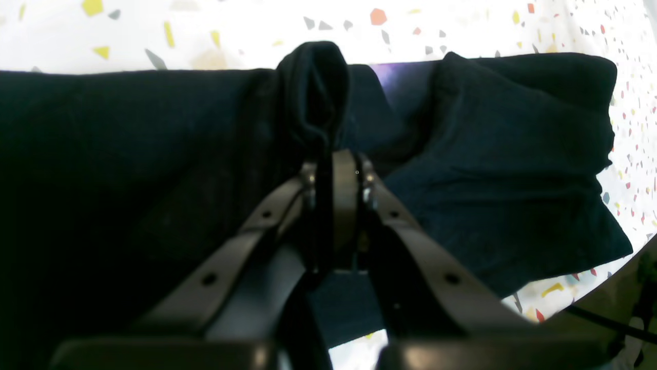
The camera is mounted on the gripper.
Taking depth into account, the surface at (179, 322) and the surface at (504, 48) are 11.5 inches apart.
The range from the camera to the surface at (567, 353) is 1.5 inches.
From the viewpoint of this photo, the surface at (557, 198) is 9.4 inches away.
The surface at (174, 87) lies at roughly 5.0 inches from the camera.
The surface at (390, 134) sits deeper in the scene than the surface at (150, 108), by 2.0 inches.
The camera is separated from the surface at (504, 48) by 9.3 inches.
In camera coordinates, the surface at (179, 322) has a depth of 2.0 inches.
